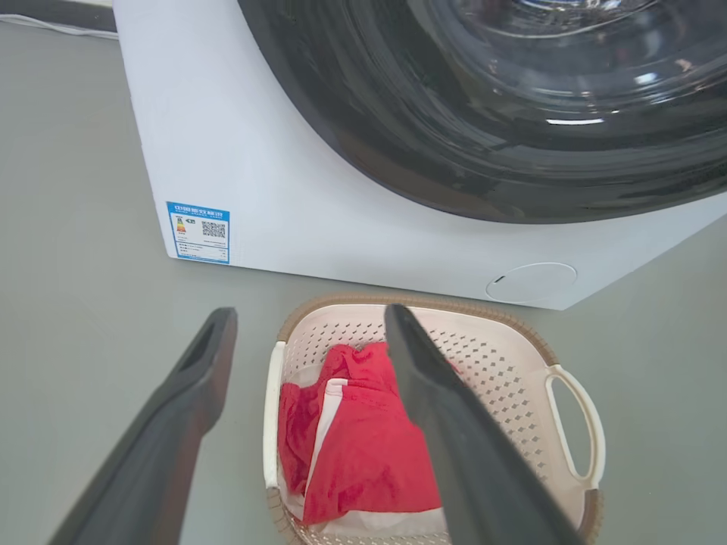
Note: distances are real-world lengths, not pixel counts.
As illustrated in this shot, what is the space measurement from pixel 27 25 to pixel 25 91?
239 mm

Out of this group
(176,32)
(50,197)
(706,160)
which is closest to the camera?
(176,32)

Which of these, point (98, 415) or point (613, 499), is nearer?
point (98, 415)

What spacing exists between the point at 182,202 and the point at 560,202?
1.269ft

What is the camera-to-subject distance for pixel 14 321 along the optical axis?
40.3 cm

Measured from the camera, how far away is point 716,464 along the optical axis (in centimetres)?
67.2

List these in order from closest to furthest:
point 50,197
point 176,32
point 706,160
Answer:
point 176,32
point 706,160
point 50,197

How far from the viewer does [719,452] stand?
692 mm

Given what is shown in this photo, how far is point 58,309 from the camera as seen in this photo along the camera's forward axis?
430mm

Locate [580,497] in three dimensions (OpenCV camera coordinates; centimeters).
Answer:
(22.8, 23.7, 39.9)

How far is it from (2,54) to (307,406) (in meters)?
0.898

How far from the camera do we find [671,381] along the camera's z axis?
2.456ft

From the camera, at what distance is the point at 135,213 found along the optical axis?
545 millimetres

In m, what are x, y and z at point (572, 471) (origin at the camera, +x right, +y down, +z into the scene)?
(0.227, 0.218, 0.416)

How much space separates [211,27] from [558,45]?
27.7 cm

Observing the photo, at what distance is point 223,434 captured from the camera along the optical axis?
40.6cm

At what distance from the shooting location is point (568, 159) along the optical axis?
365 mm

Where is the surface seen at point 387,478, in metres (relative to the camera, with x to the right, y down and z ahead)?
(0.024, 0.211, 0.376)

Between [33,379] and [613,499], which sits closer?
[33,379]

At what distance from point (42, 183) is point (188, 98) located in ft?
1.395

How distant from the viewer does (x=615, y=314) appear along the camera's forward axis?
2.618 feet

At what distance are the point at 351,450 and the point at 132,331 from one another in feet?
1.025

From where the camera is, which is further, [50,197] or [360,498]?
[50,197]
